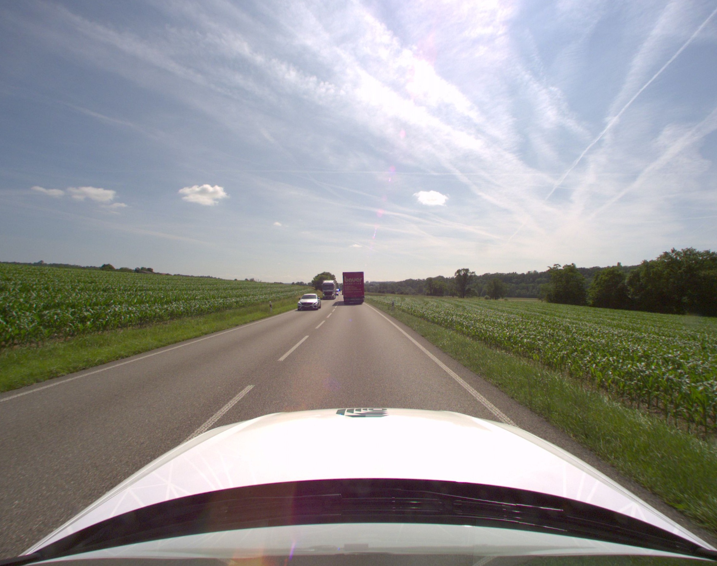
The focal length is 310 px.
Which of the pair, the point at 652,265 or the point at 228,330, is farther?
the point at 652,265

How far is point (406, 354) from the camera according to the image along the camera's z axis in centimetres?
739

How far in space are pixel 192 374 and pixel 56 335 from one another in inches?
327

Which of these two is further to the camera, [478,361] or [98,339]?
[98,339]

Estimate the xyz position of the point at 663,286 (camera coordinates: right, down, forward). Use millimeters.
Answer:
(78508, 1093, 80155)

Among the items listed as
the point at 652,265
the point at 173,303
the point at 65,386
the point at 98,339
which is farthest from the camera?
the point at 652,265

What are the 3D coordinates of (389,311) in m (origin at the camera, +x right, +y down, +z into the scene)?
(2.14, 2.01, 21.60)

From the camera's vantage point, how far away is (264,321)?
17.3 m

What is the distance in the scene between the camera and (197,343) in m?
9.70

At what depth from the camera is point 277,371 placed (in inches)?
235

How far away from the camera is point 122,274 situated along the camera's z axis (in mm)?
48581

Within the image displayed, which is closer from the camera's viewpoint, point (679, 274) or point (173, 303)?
point (173, 303)

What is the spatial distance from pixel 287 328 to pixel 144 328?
5760 millimetres

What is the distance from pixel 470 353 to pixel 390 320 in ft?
30.8

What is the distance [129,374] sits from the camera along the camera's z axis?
5.96 metres

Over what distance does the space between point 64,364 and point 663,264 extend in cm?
10859

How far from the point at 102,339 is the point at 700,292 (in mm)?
101442

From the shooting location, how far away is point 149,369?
6.32 meters

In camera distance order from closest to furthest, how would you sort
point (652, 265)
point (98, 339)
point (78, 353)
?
point (78, 353) → point (98, 339) → point (652, 265)

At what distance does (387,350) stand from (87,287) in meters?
27.9

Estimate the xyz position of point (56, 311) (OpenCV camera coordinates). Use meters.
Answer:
(-10.89, 1.02, 11.10)

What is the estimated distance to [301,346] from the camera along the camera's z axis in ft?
28.9

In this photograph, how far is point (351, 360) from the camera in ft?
22.3
